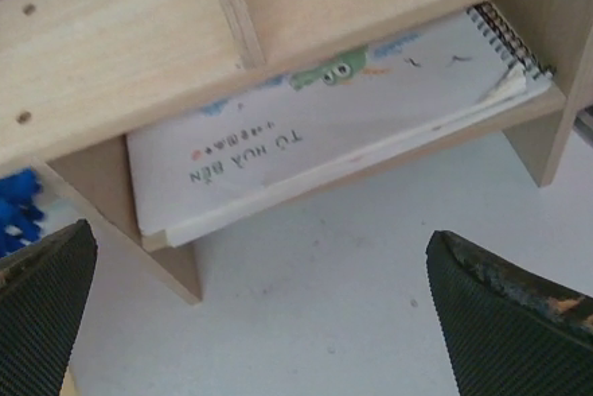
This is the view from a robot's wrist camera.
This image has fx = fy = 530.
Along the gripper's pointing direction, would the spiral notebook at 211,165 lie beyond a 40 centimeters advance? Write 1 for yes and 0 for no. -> 0
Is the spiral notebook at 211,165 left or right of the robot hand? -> left
